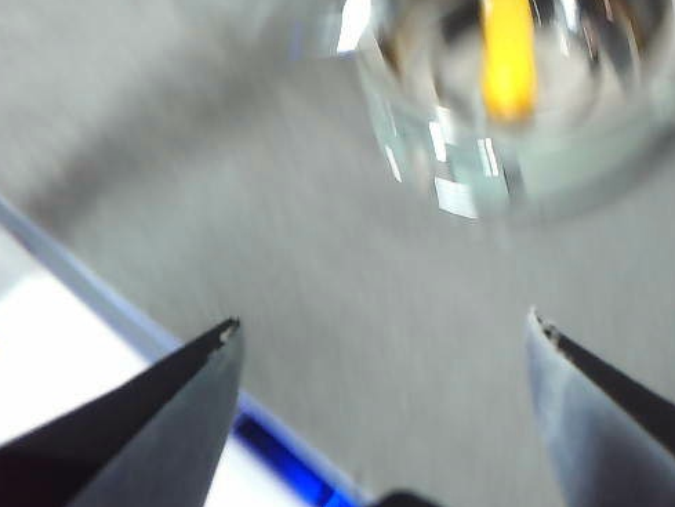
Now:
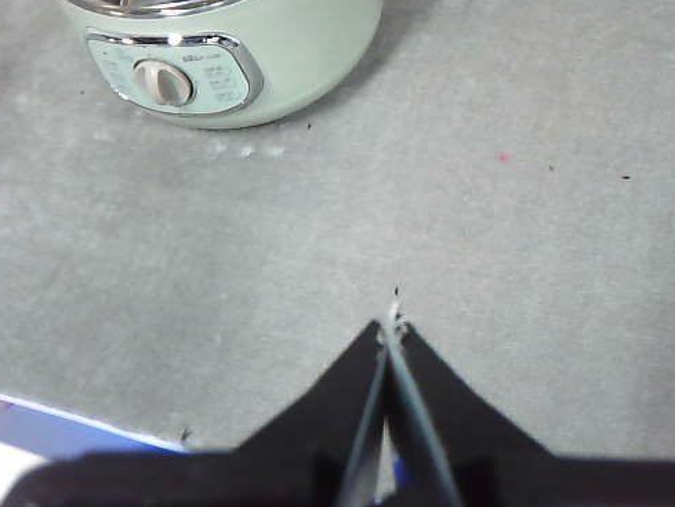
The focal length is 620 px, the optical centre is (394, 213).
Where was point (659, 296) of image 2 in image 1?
out of view
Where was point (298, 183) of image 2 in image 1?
[519, 284]
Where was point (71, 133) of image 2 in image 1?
[323, 149]
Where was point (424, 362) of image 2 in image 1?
on the gripper
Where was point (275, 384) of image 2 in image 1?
[446, 483]
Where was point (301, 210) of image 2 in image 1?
[514, 315]
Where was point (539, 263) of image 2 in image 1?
out of view
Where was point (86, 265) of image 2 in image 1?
[310, 292]
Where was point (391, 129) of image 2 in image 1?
[629, 260]
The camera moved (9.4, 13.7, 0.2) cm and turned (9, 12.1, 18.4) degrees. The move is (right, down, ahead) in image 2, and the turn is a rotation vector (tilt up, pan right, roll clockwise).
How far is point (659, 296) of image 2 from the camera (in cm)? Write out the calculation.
In image 1: out of view, so can't triangulate
Estimated depth ≈ 40.2 cm
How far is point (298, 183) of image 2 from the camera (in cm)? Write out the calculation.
In image 1: (519, 284)
Lens distortion: small
With the camera's turn undone = (519, 284) rotated by (-9, -12.1, -18.4) degrees = (421, 358)
Shift in y = 358 - 183 = 175 px
Pixels from centre = 358 - 213 = 145 px
Depth = (focal length · move down - pixels from centre · move ahead) / shift = (620 · 13.7 - 145 · 0.2) / 175 = (8494 - 29) / 175 = 8465 / 175 = 48.4 cm
